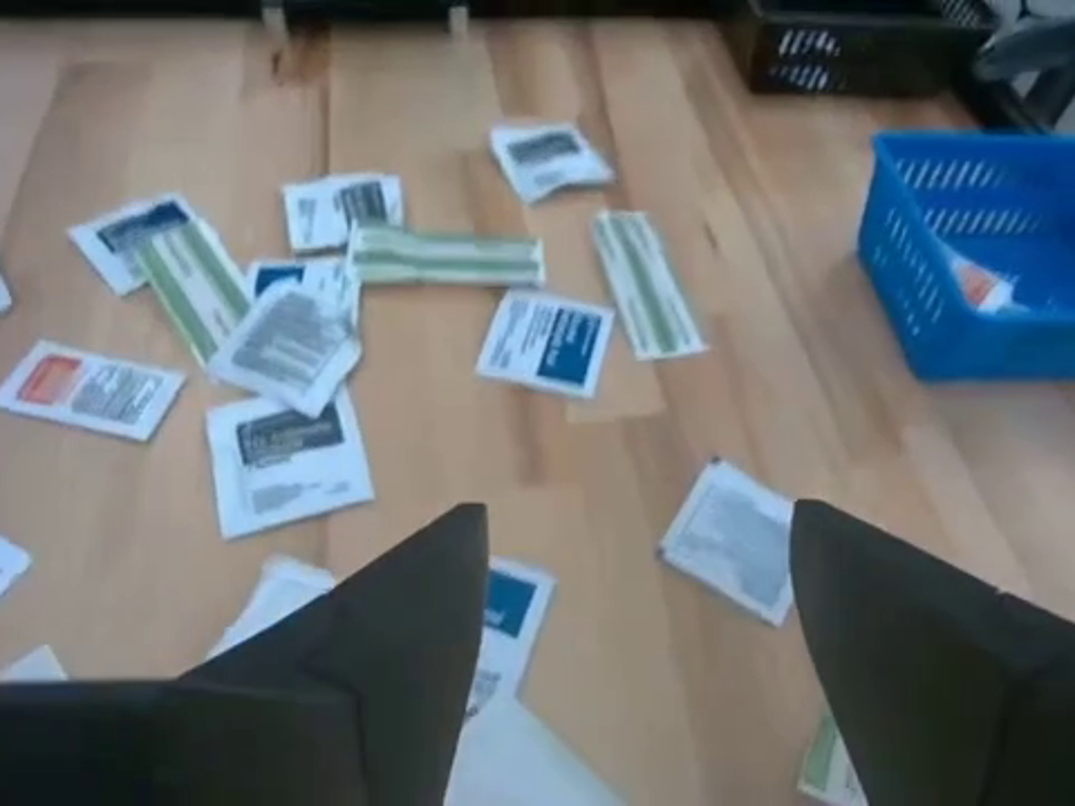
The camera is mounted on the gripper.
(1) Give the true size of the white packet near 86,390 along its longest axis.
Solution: 6.4 cm
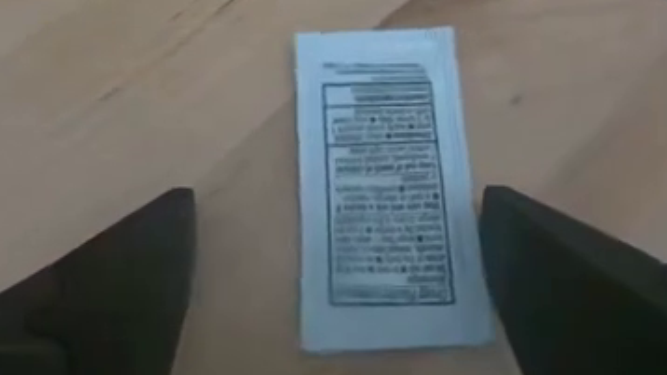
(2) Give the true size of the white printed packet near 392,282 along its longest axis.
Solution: 6.1 cm
